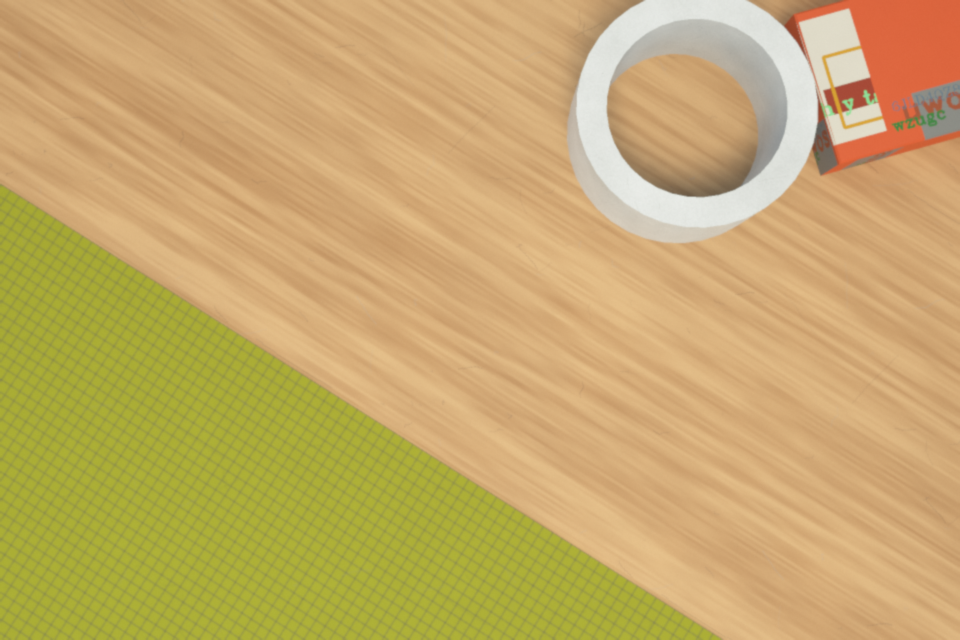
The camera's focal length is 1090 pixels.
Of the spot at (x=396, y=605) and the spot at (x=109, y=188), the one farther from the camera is the spot at (x=396, y=605).
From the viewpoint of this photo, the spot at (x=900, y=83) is 48 centimeters away.
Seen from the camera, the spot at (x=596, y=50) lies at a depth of 46 centimeters.
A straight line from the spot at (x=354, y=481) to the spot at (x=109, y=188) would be 72 centimeters long.
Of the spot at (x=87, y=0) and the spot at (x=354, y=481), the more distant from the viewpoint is the spot at (x=354, y=481).
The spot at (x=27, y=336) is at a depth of 119 centimeters.
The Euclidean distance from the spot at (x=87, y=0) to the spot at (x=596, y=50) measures 24 centimeters.
